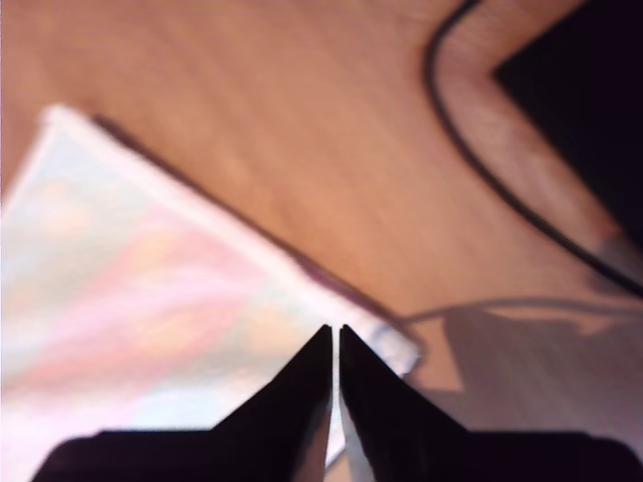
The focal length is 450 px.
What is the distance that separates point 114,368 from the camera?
0.774ft

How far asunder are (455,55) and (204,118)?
12.9 cm

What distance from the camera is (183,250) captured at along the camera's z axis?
234mm

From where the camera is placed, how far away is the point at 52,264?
255 millimetres

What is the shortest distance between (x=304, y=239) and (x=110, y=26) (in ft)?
0.581

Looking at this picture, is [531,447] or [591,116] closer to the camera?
[531,447]

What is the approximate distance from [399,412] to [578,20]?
7.37 inches

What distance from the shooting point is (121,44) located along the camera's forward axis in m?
0.262

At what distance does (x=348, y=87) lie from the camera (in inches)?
8.72

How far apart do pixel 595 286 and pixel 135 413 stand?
220 mm

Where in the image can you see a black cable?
[468, 154]

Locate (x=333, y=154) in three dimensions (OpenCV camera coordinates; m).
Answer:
(0.002, -0.043, 0.219)

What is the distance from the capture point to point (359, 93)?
0.220 meters

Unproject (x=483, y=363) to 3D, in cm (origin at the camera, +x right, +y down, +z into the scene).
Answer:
(6.5, 5.0, 19.0)

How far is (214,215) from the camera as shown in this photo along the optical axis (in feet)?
0.763

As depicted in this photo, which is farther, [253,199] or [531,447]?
[253,199]

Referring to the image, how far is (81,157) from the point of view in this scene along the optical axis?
10.20 inches

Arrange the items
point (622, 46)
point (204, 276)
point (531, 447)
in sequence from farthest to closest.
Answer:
point (204, 276), point (622, 46), point (531, 447)
